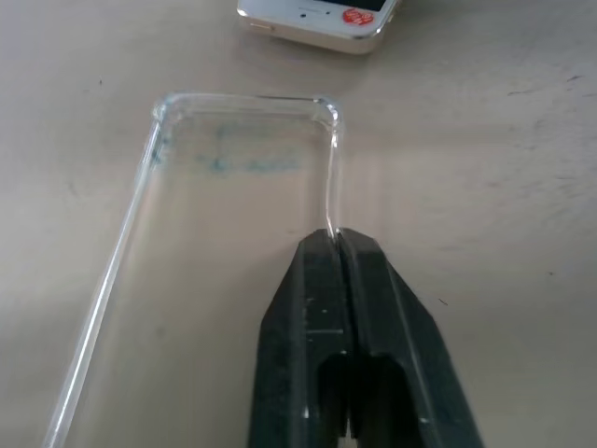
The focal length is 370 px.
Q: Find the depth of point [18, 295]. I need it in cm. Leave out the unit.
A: 9.9
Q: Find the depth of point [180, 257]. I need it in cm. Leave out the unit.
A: 10.2
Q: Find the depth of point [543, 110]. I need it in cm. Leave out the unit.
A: 11.6
